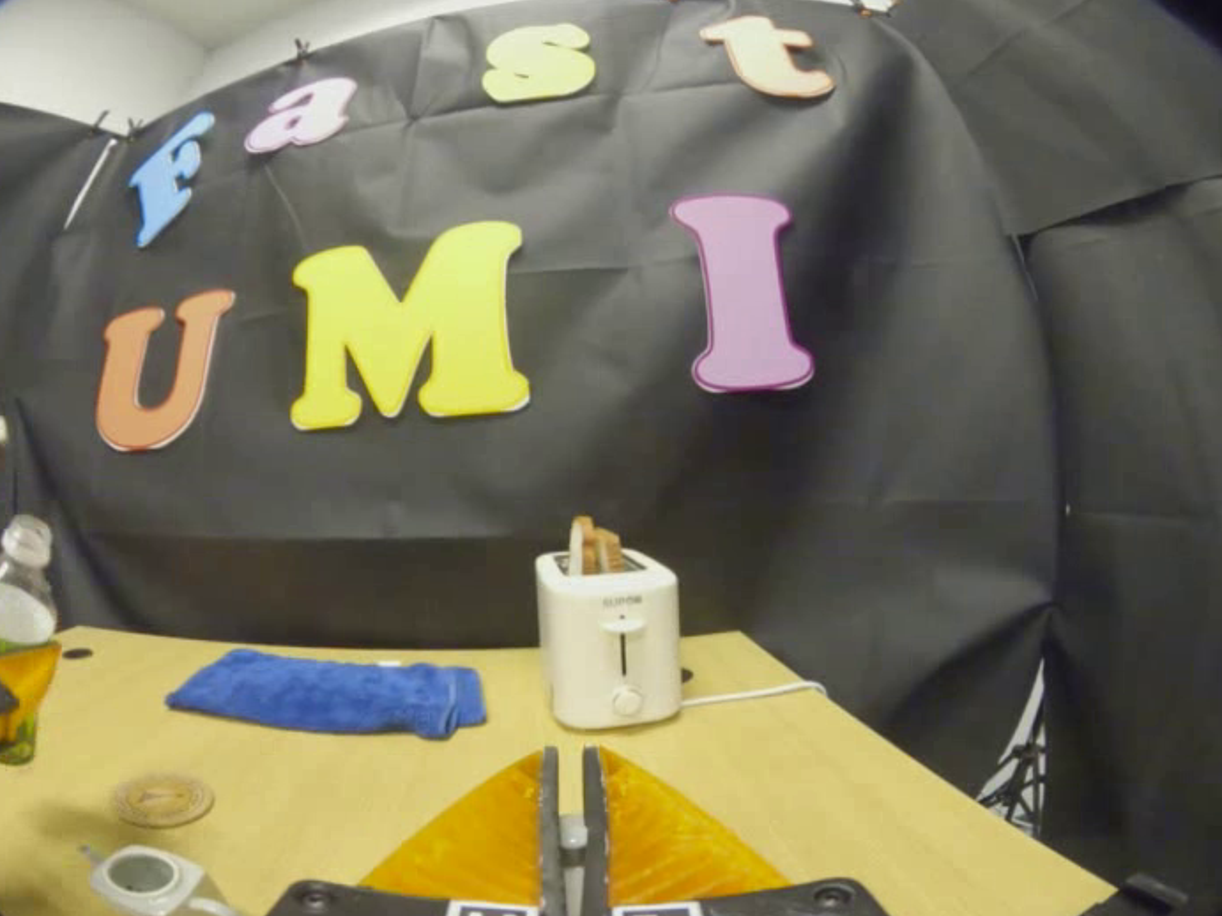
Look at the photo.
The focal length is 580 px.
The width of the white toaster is 12.7 cm.
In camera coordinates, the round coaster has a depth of 35.5 cm.
